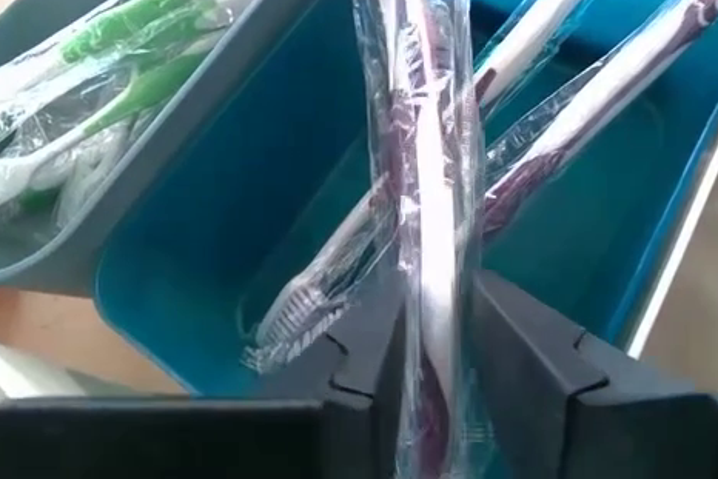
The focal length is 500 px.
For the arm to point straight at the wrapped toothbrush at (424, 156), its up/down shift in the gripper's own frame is 2.4 centimeters up.
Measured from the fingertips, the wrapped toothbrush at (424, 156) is 3.0 centimeters away.
